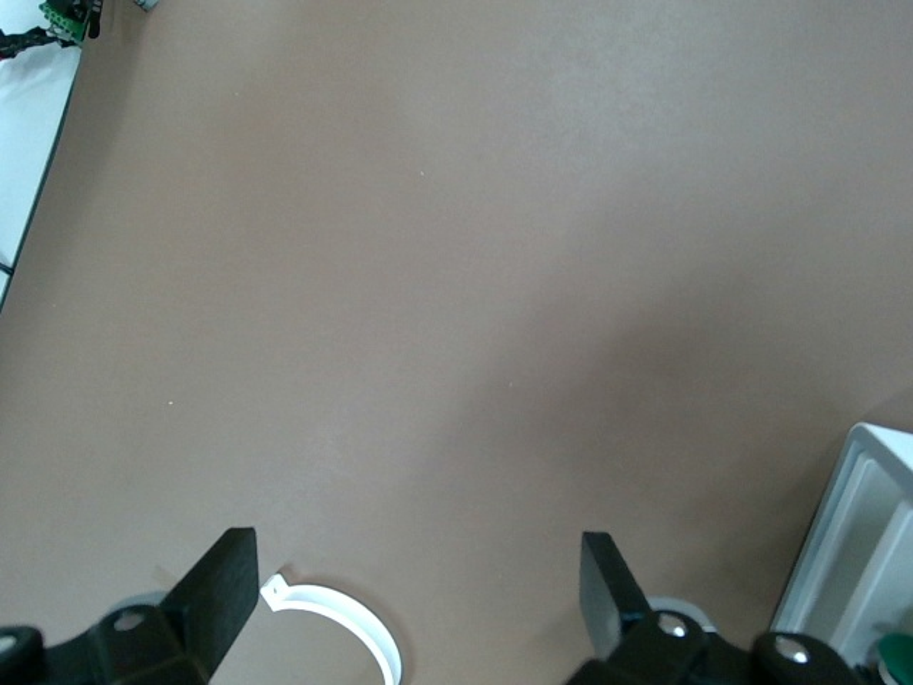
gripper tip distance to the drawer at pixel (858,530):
309mm
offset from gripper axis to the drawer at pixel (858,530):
255mm right; 72mm down
